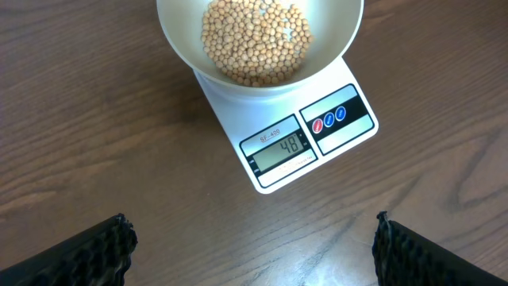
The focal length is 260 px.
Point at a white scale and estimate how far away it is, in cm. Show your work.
Pixel: (291, 130)
Edges: (227, 135), (349, 70)
Span in pixels = √((349 − 227)² + (135 − 70)²) = 138 px
True span ≈ 15.1 cm
Distance from the camera = focal length × true span / span in pixels = 260 × 15.1 / 138 = 28.4 cm
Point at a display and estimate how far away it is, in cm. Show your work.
Pixel: (288, 147)
Edges: (257, 163), (300, 141)
Span in pixels = √((300 − 257)² + (163 − 141)²) = 48 px
True span ≈ 5.1 cm
Distance from the camera = focal length × true span / span in pixels = 260 × 5.1 / 48 = 27.6 cm
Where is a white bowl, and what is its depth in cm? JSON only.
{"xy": [332, 15], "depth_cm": 23.9}
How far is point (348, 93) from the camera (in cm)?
27.9
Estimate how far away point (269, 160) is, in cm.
27.0
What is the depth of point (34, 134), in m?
0.292
